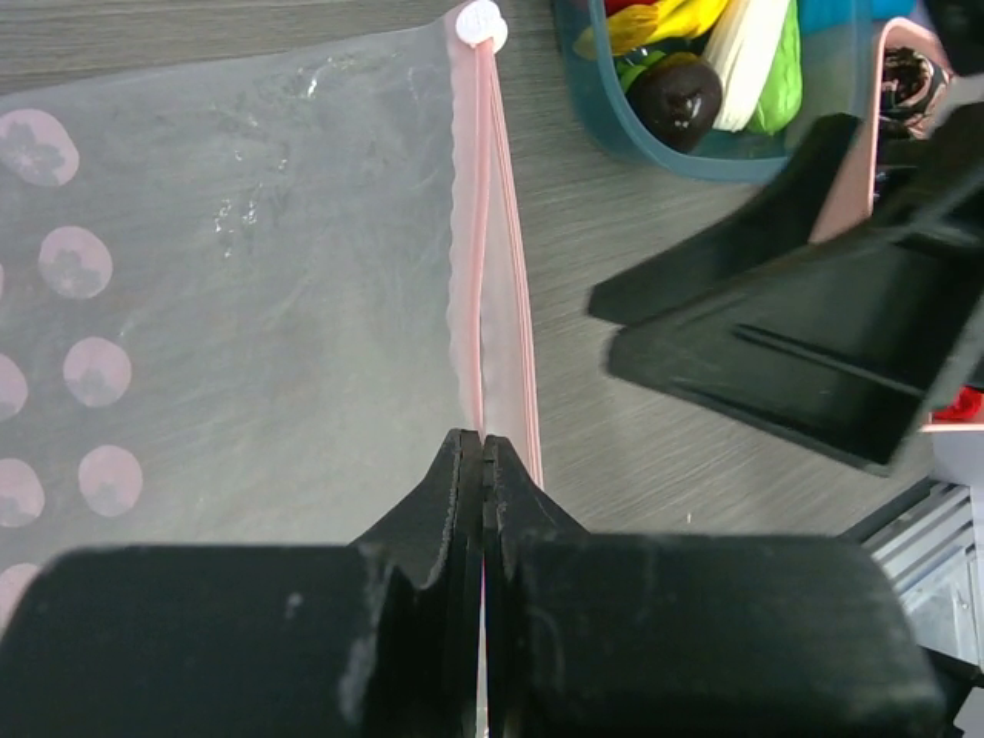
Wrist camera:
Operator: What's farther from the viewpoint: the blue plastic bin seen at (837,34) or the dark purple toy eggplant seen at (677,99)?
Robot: blue plastic bin
